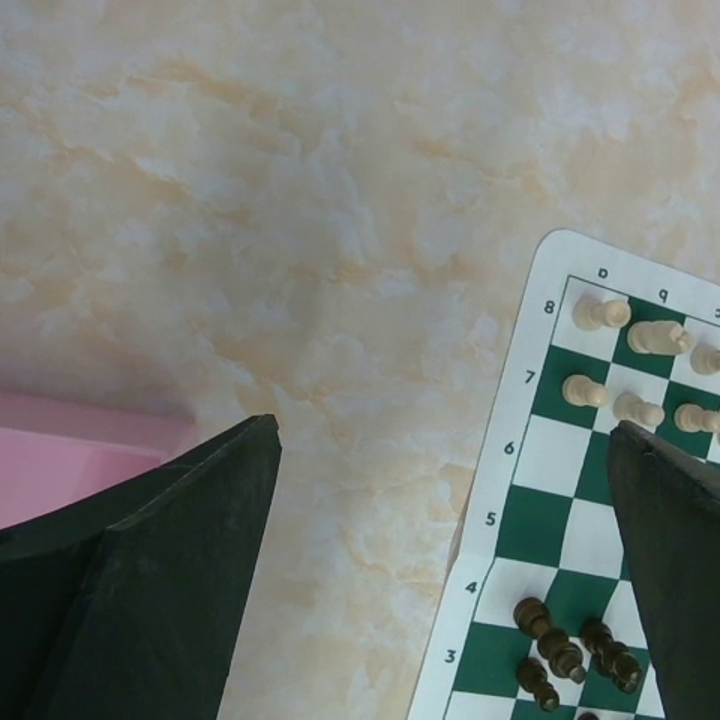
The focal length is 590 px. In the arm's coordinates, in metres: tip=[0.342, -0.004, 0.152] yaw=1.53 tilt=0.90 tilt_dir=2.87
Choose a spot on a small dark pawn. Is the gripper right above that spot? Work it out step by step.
Small dark pawn: pixel (618, 666)
Where the gripper would land: (365, 401)
Error right in the picture ≈ 0.117 m
Error up in the picture ≈ -0.130 m
Picture right, in the arm's axes = (cos(yaw), sin(yaw)) = (cos(1.53), sin(1.53)) = (0.041, 0.999)
Picture up, in the arm's axes = (-sin(yaw), cos(yaw)) = (-0.999, 0.041)
Move = error right * picture right + error up * picture up = 0.117 * (0.041, 0.999) + (-0.130) * (-0.999, 0.041) = (0.135, 0.112) m
New position = tip + move = (0.342, -0.004) + (0.135, 0.112) = (0.477, 0.108) m
Distance to move = sqrt(0.135^2 + 0.112^2) = 0.175 m
Lined up (within 0.02 m)? 0.175 >= 0.02, so no
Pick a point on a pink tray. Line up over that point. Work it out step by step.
Pink tray: pixel (26, 456)
Where the gripper would land: (365, 401)
Error right in the picture ≈ -0.144 m
Error up in the picture ≈ -0.020 m
Picture right, in the arm's axes = (cos(yaw), sin(yaw)) = (cos(1.53), sin(1.53)) = (0.041, 0.999)
Picture up, in the arm's axes = (-sin(yaw), cos(yaw)) = (-0.999, 0.041)
Move = error right * picture right + error up * picture up = -0.144 * (0.041, 0.999) + (-0.020) * (-0.999, 0.041) = (0.014, -0.145) m
New position = tip + move = (0.342, -0.004) + (0.014, -0.145) = (0.356, -0.149) m
Distance to move = sqrt(0.014^2 + (-0.145)^2) = 0.146 m
Lined up to begin with (within 0.02 m)? 0.146 >= 0.02, so no
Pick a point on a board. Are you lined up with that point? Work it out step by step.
Board: pixel (539, 533)
Where the gripper would land: (365, 401)
Error right in the picture ≈ 0.090 m
Error up in the picture ≈ -0.070 m
Picture right, in the arm's axes = (cos(yaw), sin(yaw)) = (cos(1.53), sin(1.53)) = (0.041, 0.999)
Picture up, in the arm's axes = (-sin(yaw), cos(yaw)) = (-0.999, 0.041)
Move = error right * picture right + error up * picture up = 0.090 * (0.041, 0.999) + (-0.070) * (-0.999, 0.041) = (0.074, 0.087) m
New position = tip + move = (0.342, -0.004) + (0.074, 0.087) = (0.416, 0.083) m
Distance to move = sqrt(0.074^2 + 0.087^2) = 0.114 m
Lined up (within 0.02 m)? 0.114 >= 0.02, so no
